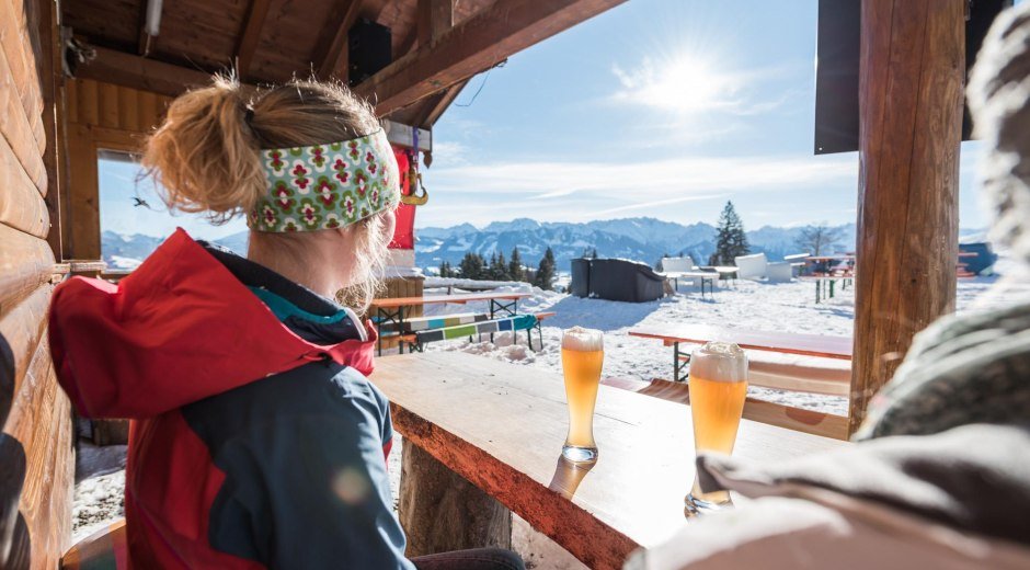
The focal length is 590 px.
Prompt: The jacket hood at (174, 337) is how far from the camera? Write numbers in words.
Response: Twenty-eight inches

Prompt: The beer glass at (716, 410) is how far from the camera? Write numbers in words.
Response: Thirty-four inches

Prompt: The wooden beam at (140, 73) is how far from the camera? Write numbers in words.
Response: One hundred forty-seven inches

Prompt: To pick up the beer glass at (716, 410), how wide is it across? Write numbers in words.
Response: Three inches

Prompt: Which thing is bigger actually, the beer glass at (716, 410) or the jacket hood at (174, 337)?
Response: The jacket hood

